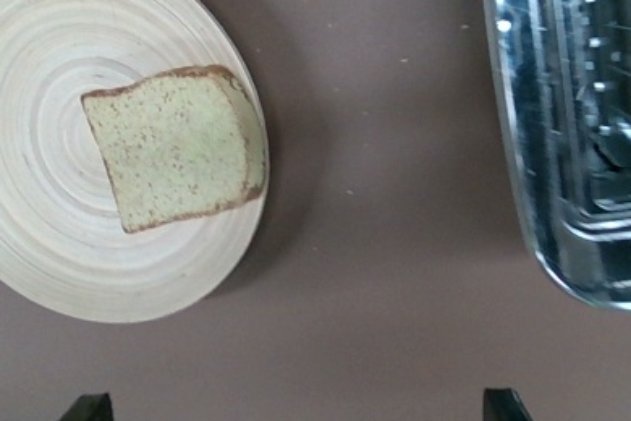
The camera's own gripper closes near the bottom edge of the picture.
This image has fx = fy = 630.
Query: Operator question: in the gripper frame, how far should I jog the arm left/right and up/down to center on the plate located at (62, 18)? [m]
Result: left by 0.199 m and up by 0.142 m
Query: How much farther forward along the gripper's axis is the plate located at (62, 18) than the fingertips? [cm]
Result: 33.4 cm
